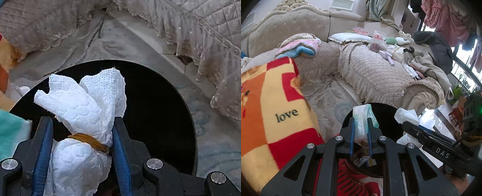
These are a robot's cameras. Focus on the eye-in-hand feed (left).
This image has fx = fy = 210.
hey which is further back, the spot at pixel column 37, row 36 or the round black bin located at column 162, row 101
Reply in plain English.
Ranking the spot at pixel column 37, row 36 and the round black bin located at column 162, row 101 by depth, the farther comes out as the spot at pixel column 37, row 36.
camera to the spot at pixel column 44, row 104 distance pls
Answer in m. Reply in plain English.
The estimated depth of the spot at pixel column 44, row 104 from the camera is 0.117 m.
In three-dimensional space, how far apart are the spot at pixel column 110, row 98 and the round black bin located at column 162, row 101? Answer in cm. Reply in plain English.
The distance of the spot at pixel column 110, row 98 from the round black bin located at column 162, row 101 is about 8.9 cm.
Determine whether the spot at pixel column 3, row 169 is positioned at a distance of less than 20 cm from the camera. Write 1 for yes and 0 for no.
1
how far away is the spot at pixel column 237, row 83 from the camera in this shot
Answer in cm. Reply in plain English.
Measured from the camera, the spot at pixel column 237, row 83 is 50.4 cm away.
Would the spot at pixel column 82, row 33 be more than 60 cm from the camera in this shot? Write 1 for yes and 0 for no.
1
